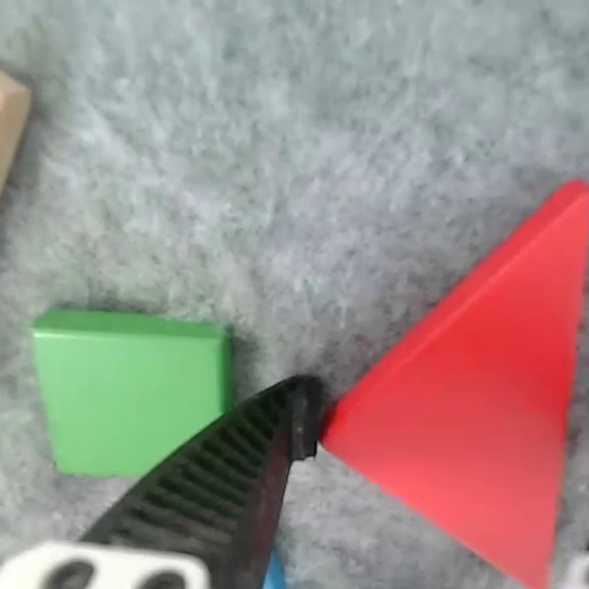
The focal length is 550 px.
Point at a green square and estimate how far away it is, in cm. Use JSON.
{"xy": [134, 385], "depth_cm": 10.7}
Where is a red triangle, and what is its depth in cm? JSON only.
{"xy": [484, 394], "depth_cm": 10.9}
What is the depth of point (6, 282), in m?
0.106
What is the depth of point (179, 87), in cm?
9.0
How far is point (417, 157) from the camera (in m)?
0.094
